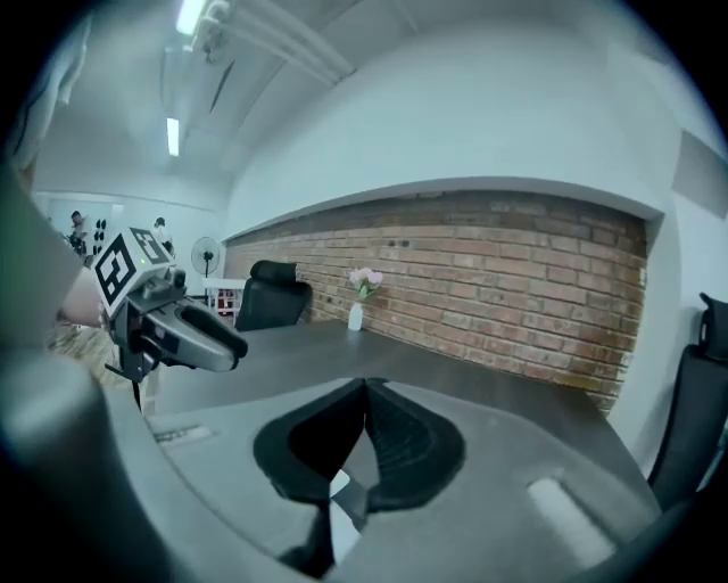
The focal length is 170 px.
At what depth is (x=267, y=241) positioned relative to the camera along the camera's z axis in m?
1.800

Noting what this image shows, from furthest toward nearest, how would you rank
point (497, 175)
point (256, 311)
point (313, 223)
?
point (313, 223) → point (256, 311) → point (497, 175)

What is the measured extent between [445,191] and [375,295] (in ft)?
1.980

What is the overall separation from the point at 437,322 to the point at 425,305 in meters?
0.089

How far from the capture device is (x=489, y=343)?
1.837 ft

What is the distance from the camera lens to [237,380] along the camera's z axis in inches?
12.43

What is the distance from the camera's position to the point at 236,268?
2.755 metres

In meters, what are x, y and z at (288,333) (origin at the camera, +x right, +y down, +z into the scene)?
(-0.323, 0.177, 0.671)

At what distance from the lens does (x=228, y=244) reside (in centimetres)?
341.7

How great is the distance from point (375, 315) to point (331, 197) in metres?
0.725

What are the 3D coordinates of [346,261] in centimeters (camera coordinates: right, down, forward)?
(-11.5, -18.0, 102.1)

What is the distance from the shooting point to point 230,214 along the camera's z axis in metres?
2.846

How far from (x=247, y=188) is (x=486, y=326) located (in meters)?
3.329

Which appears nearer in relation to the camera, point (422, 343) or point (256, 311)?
point (422, 343)

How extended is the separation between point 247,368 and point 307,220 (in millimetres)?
1227

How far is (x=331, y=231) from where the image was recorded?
3.660 feet

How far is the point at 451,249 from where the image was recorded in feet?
2.181

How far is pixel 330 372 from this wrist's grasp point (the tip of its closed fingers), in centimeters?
38.7

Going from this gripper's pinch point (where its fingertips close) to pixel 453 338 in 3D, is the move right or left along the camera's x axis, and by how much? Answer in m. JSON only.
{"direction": "right", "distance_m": 0.371}

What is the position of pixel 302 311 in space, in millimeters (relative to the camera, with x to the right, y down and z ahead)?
(-446, 145, 1158)

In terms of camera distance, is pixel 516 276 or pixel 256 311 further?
pixel 256 311

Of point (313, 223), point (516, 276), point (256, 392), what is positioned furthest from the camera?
point (313, 223)

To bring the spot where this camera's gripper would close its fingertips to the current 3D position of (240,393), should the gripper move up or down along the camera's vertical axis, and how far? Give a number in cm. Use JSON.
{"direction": "down", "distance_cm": 16.4}

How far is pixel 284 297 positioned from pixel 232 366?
109.7cm

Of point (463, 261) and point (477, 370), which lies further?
point (463, 261)

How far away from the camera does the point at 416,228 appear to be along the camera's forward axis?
757mm

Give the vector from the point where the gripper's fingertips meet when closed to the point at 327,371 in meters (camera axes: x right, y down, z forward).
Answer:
(-0.099, 0.171, 0.335)
